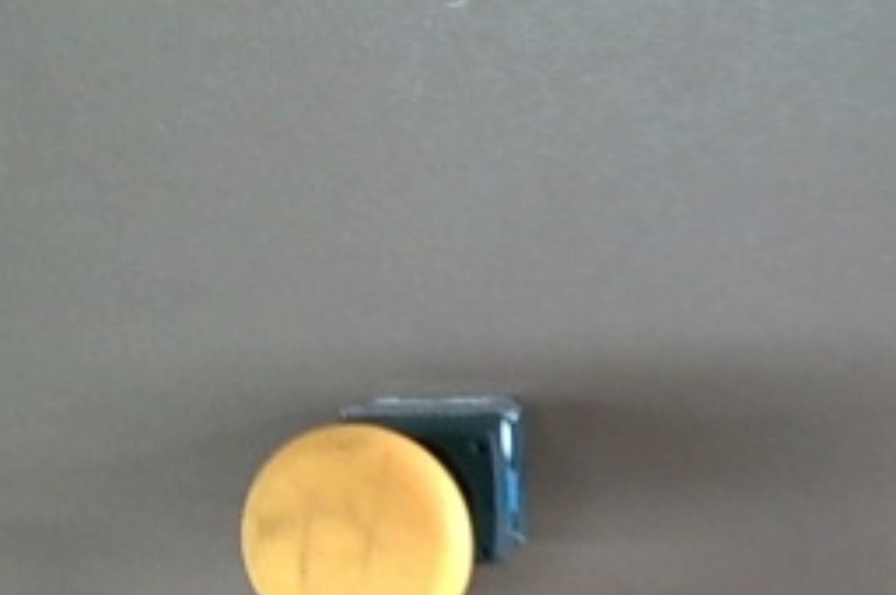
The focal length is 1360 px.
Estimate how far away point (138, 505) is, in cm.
30.3
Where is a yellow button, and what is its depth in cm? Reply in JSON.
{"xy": [355, 519], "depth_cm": 22.1}
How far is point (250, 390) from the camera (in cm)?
29.8
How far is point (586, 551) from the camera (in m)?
0.304
